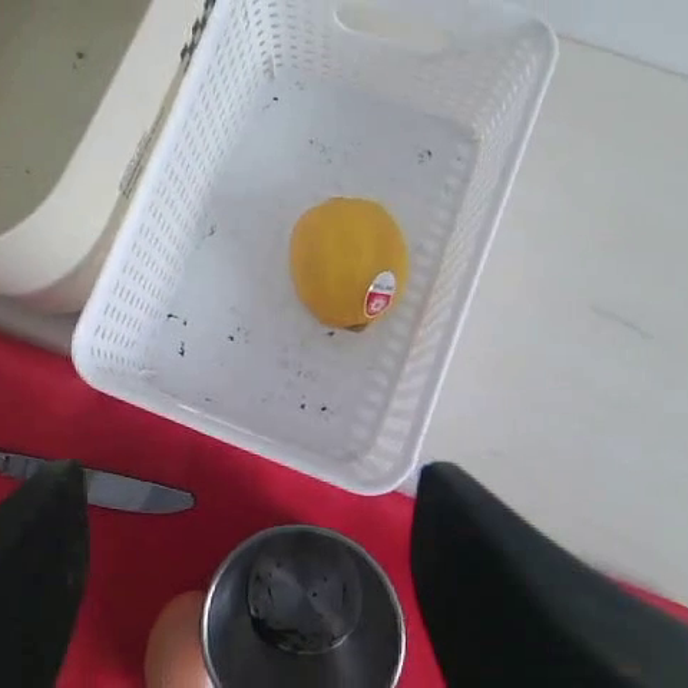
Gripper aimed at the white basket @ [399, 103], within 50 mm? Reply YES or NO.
NO

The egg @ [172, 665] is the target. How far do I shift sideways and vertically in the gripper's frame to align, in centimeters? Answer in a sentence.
To center the egg @ [172, 665] on the tool axis, the gripper moves 3.1 cm to the left and 18.1 cm down.

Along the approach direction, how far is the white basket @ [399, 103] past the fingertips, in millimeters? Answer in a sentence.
Projected onto the approach axis, the distance from the fingertips to the white basket @ [399, 103] comes to 304 mm.

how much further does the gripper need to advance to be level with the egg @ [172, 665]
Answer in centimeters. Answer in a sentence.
In the gripper's forward direction, the gap from the tips to the egg @ [172, 665] measures 13.8 cm.

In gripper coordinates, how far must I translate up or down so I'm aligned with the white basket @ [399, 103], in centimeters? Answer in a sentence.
The gripper's vertical error to the white basket @ [399, 103], expressed in its own frame, is 4.5 cm up.

